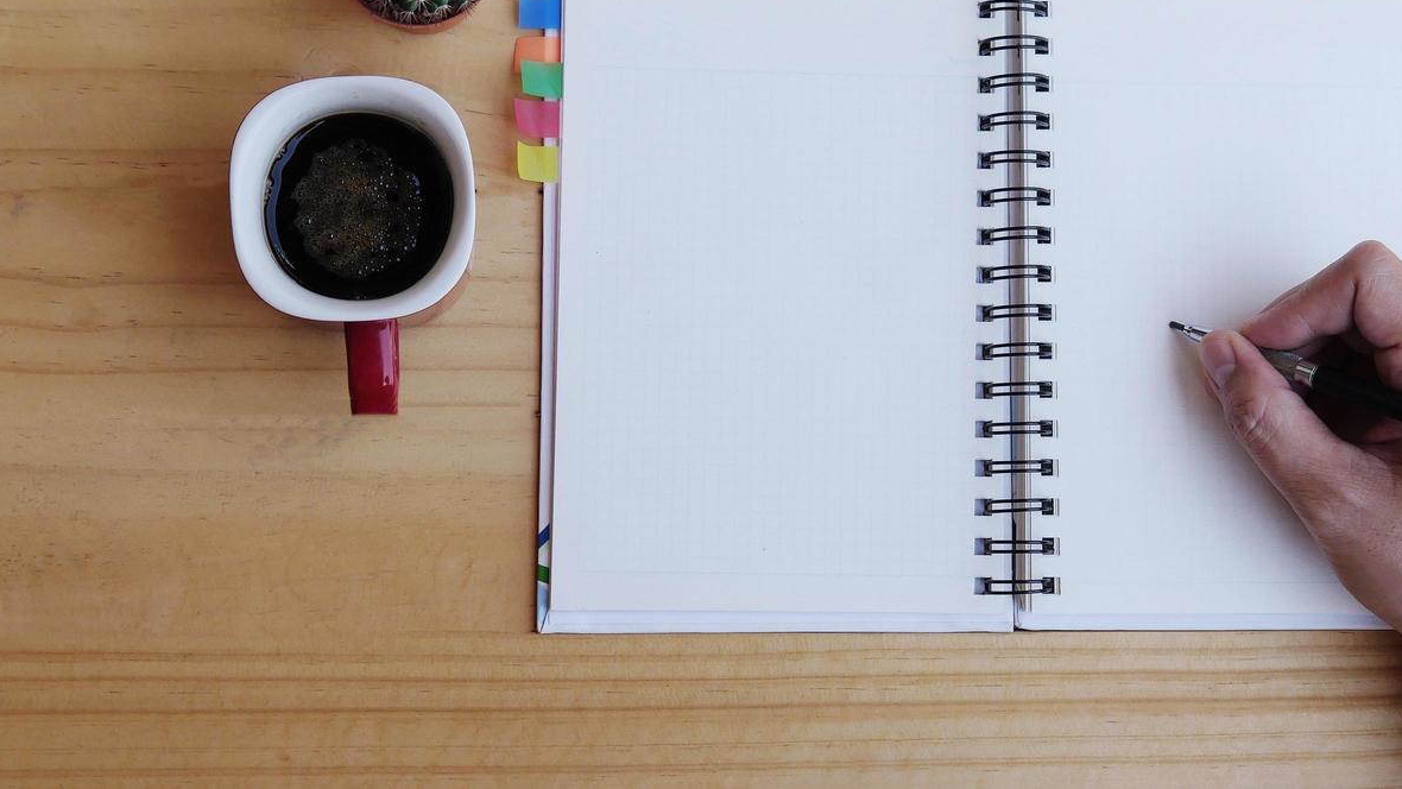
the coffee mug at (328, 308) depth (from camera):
43 cm.
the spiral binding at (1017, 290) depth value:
50 cm.
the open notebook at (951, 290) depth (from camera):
50 cm.
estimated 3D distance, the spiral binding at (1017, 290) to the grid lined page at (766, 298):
8 cm.
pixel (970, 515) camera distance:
49 cm.
